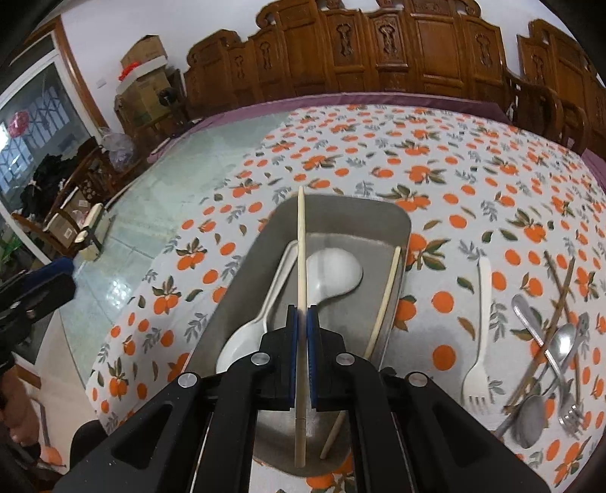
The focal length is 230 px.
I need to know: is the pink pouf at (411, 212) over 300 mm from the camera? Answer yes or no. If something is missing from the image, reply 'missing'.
missing
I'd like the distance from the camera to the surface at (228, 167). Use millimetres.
The z-distance from the camera to the surface at (228, 167) is 442 mm.
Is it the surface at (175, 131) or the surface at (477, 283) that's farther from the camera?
Checking the surface at (175, 131) against the surface at (477, 283), the farther from the camera turns out to be the surface at (175, 131).
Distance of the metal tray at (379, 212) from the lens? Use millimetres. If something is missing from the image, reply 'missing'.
Along the camera's viewing axis, the metal tray at (379, 212) is 196 mm out.
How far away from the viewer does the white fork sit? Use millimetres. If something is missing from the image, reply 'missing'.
The picture puts the white fork at a depth of 143 mm.
